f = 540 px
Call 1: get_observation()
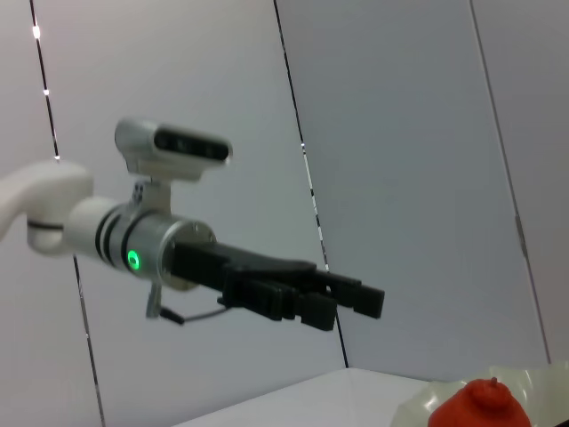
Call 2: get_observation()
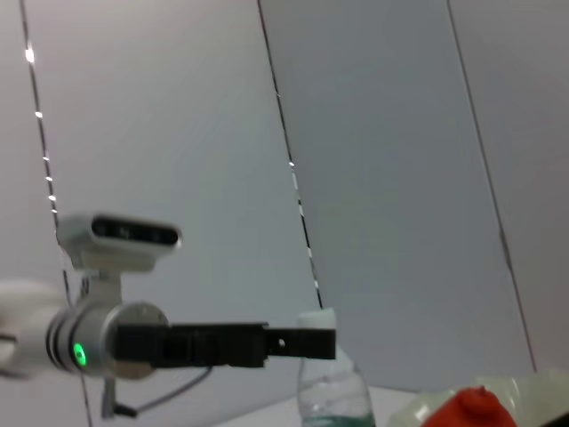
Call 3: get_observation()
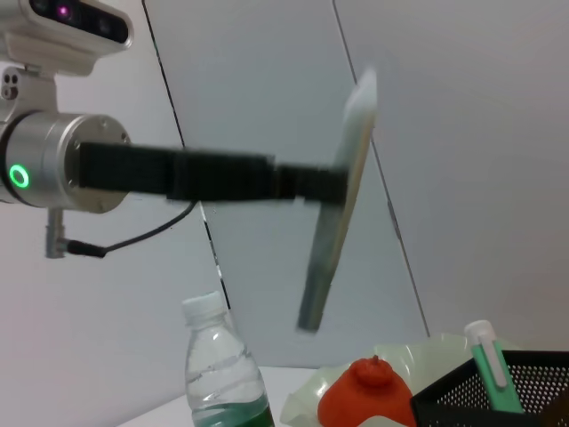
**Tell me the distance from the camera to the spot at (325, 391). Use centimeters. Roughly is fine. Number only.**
50

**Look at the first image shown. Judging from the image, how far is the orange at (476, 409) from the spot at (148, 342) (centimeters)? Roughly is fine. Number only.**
51

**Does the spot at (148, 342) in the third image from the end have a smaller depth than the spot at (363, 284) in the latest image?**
No

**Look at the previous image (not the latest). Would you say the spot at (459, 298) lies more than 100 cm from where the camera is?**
No

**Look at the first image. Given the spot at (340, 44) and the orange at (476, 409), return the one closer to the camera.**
orange at (476, 409)

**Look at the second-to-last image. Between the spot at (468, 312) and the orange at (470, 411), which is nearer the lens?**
orange at (470, 411)

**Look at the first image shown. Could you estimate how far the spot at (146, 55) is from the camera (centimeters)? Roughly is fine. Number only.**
87

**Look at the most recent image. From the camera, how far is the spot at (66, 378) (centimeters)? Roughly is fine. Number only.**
78

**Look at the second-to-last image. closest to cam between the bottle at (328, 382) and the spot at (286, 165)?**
bottle at (328, 382)

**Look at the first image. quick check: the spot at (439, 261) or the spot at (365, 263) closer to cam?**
spot at (439, 261)

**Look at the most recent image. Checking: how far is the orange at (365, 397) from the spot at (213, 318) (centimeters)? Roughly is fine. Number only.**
16

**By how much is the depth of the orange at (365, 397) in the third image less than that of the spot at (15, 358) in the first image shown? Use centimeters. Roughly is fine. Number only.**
27

